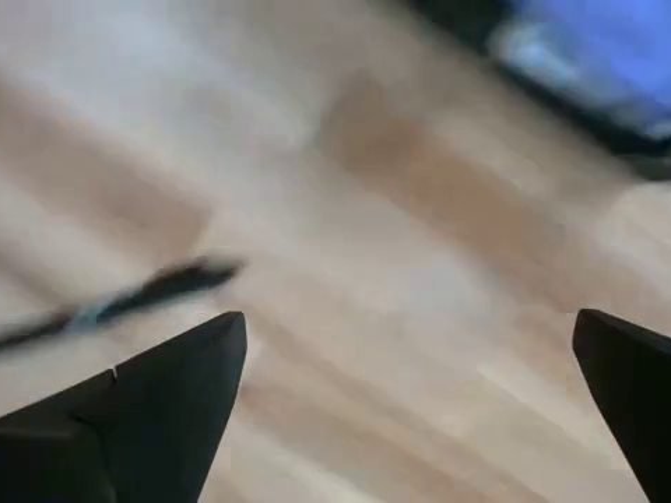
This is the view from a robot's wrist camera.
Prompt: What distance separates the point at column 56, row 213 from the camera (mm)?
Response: around 214 mm

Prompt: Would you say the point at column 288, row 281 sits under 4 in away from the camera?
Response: no

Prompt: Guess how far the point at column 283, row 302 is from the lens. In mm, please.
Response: around 211 mm

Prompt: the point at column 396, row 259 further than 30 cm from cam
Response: no

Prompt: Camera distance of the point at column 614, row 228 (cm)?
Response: around 18.3 cm

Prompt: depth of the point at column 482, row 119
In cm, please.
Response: around 18.0 cm

